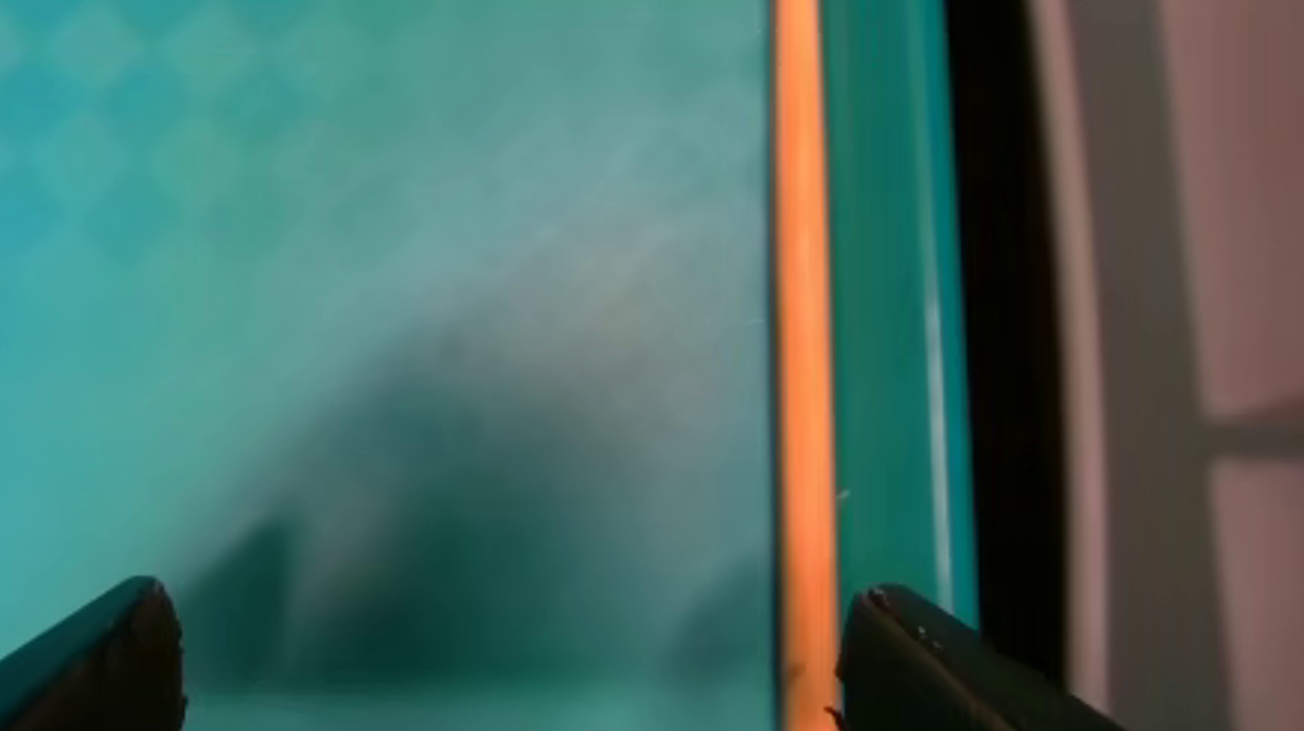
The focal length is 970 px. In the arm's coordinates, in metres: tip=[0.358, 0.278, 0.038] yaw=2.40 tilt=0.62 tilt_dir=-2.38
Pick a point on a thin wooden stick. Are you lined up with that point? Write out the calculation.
Thin wooden stick: at (789, 195)
Spot straight below the gripper: (497, 583)
Gap right in the image: about 0.043 m
Gap up in the image: about 0.055 m
Image right, in the arm's axes = (cos(yaw), sin(yaw)) = (cos(2.40), sin(2.40)) = (-0.737, 0.675)
Image up, in the arm's axes = (-sin(yaw), cos(yaw)) = (-0.675, -0.737)
Move = gap right * image right + gap up * image up = 0.043 * (-0.737, 0.675) + 0.055 * (-0.675, -0.737) = (-0.069, -0.012) m
Target = tip + move = (0.358, 0.278) + (-0.069, -0.012) = (0.289, 0.266) m
Length of the move = sqrt((-0.069)^2 + (-0.012)^2) = 0.070 m
Lined up (within 0.02 m)? 0.070 >= 0.02, so no
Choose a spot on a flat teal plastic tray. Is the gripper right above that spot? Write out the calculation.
Flat teal plastic tray: at (13, 102)
Spot straight below the gripper: (497, 583)
Gap right in the image: about -0.075 m
Gap up in the image: about 0.070 m
Image right, in the arm's axes = (cos(yaw), sin(yaw)) = (cos(2.40), sin(2.40)) = (-0.737, 0.675)
Image up, in the arm's axes = (-sin(yaw), cos(yaw)) = (-0.675, -0.737)
Move = gap right * image right + gap up * image up = -0.075 * (-0.737, 0.675) + 0.070 * (-0.675, -0.737) = (0.008, -0.102) m
Target = tip + move = (0.358, 0.278) + (0.008, -0.102) = (0.366, 0.176) m
Length of the move = sqrt(0.008^2 + (-0.102)^2) = 0.102 m
Lined up (within 0.02 m)? 0.102 >= 0.02, so no
